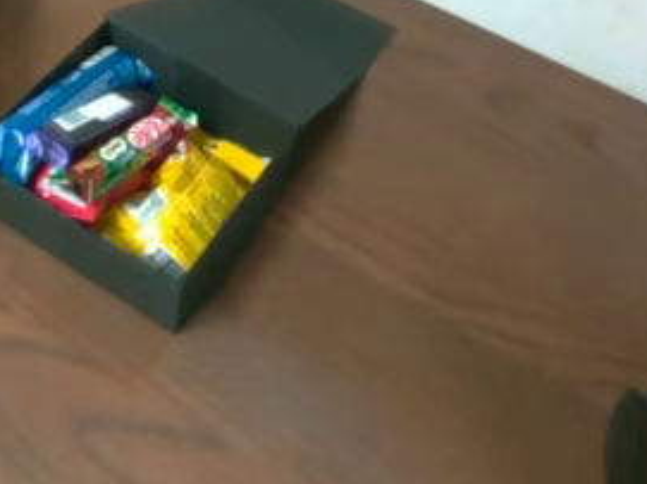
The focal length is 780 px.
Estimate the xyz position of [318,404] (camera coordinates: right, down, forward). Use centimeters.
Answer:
(-0.6, 11.9, 59.3)

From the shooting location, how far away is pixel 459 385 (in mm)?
629

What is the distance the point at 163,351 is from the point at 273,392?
0.286ft

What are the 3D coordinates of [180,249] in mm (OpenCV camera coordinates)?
(-108, 5, 576)

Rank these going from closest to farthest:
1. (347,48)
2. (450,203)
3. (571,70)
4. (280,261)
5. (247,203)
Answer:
(247,203), (280,261), (450,203), (347,48), (571,70)

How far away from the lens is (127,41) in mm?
632

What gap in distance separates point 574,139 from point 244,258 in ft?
1.194

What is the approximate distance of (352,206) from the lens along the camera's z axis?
0.693m

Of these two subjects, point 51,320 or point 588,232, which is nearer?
point 51,320

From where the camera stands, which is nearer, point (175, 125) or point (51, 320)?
point (51, 320)

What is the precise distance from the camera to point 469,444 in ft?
1.989

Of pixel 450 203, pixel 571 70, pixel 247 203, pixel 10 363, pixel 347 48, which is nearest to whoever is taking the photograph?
pixel 10 363

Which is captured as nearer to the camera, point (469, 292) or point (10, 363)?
point (10, 363)

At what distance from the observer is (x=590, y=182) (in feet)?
2.520

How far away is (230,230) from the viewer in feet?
1.943

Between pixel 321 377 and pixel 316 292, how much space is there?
0.237 feet

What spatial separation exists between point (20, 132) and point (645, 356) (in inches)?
20.89

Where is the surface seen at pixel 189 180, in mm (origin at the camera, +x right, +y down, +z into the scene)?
(-106, -49, 604)

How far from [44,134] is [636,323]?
509mm

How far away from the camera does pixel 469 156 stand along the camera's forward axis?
753 mm

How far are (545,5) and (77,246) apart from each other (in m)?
0.543

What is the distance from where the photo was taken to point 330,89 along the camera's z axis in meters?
0.686

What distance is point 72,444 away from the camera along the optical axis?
53.4 cm
